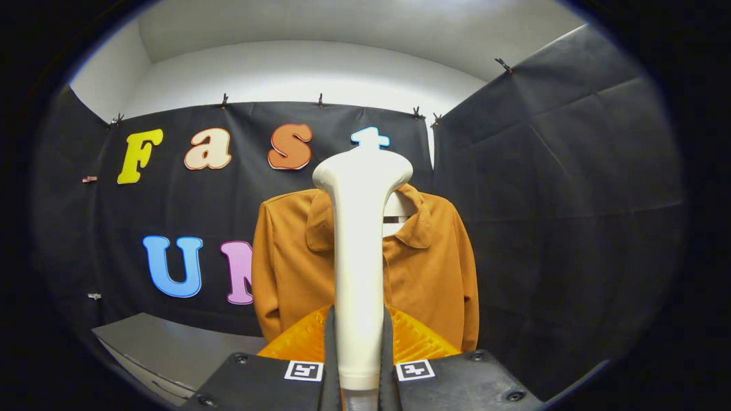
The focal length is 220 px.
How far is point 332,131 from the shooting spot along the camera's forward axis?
3.409 ft

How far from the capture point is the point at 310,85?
3.484 feet

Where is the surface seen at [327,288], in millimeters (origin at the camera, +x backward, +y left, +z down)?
(-334, 61, 153)

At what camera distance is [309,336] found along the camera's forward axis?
0.091 metres

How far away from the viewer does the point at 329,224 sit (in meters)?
0.354

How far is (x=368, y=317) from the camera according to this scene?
0.354 ft

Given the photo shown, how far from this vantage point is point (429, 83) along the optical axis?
1.379 metres

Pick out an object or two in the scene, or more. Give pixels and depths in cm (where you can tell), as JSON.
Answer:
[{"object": "booth wall", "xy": [561, 193]}, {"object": "jacket", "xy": [431, 275], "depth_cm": 38.3}, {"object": "garment steamer", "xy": [359, 256], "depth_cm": 12.6}]

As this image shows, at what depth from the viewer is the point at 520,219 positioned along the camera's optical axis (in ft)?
2.123

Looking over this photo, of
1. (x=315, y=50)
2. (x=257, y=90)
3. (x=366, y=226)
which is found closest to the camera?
(x=366, y=226)

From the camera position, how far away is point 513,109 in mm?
637

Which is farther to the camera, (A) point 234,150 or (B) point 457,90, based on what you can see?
(B) point 457,90

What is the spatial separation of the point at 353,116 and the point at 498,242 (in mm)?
971

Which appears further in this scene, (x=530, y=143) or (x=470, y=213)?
(x=470, y=213)

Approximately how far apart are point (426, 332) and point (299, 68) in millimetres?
1480

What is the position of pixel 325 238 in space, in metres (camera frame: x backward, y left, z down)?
(-0.355, 0.064, 0.061)

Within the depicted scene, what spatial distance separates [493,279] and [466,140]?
718 mm

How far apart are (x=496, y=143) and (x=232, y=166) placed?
110.7cm
